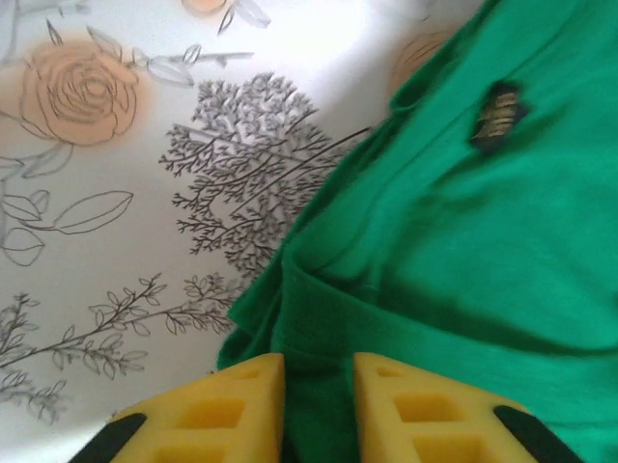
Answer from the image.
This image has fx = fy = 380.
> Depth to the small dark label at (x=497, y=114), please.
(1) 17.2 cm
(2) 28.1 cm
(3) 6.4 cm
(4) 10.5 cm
(4)
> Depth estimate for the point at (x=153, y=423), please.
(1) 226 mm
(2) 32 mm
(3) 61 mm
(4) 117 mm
(3)
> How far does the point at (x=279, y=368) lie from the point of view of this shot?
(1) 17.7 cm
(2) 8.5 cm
(2)
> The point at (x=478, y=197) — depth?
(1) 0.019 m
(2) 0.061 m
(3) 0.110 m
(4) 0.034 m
(3)
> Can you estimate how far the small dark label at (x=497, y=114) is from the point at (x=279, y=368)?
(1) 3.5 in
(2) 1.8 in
(1)
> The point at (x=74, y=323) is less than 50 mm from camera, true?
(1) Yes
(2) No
(2)
